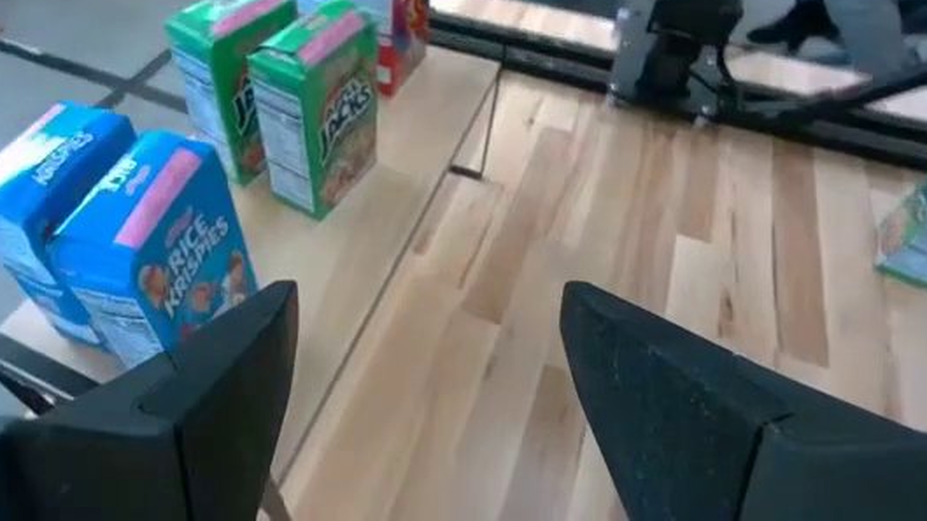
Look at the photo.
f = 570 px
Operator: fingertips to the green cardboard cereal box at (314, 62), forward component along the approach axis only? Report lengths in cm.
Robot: 22.0
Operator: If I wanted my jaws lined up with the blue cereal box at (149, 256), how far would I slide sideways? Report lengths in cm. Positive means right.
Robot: -10.5
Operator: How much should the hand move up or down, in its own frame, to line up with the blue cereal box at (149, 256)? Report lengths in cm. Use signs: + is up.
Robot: -4.0
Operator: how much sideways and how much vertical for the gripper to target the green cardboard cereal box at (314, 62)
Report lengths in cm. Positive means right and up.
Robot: (-4.9, +2.6)
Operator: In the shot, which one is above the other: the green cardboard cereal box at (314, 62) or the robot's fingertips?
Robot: the green cardboard cereal box at (314, 62)
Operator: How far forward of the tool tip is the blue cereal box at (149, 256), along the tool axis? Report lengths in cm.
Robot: 11.1
